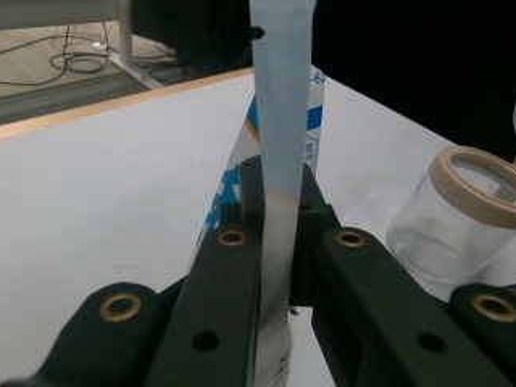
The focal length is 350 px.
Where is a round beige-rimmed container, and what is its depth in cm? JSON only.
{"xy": [478, 200], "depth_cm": 24.0}
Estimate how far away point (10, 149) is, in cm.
31.6
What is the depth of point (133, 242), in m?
0.268
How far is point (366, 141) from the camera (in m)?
0.458
